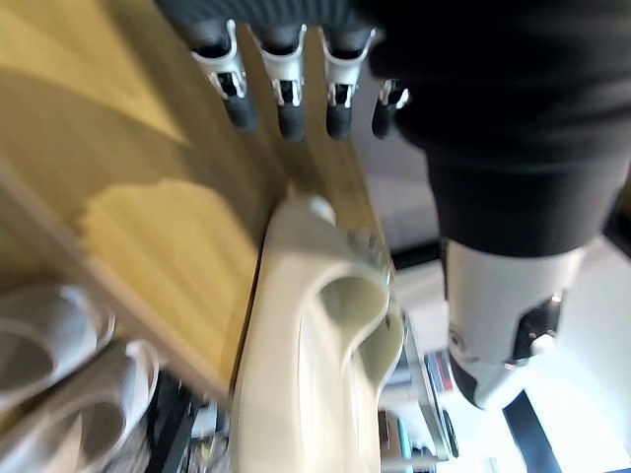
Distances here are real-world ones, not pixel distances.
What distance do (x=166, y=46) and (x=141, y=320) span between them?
0.502 ft

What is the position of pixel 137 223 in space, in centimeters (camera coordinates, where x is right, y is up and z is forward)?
(-8.2, 1.4, 13.8)

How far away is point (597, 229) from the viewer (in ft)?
0.25

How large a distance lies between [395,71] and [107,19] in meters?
0.15

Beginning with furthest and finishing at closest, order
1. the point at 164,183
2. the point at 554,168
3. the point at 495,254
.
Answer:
the point at 164,183 → the point at 495,254 → the point at 554,168

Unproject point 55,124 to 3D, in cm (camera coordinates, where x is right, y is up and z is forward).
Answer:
(-9.6, 4.7, 11.1)

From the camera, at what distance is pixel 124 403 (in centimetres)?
40.9

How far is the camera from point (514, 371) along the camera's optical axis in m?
0.13

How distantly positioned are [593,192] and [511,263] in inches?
1.04

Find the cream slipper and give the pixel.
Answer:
(315, 374)

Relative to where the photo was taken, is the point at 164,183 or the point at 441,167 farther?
the point at 164,183

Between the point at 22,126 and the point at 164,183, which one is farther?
the point at 164,183

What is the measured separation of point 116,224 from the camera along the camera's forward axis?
0.13m

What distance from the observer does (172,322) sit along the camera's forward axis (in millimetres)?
144

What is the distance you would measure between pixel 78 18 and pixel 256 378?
0.589 feet

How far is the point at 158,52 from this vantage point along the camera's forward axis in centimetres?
16.8

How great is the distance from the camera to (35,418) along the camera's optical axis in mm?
353

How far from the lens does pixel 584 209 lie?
70 millimetres
